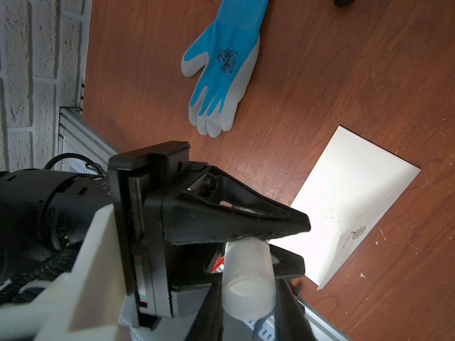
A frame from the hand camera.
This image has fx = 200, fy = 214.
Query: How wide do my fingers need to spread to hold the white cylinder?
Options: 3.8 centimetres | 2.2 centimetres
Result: 2.2 centimetres
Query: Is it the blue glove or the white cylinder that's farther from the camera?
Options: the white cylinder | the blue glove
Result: the blue glove
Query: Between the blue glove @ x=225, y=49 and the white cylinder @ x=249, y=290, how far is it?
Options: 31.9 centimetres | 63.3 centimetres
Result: 31.9 centimetres
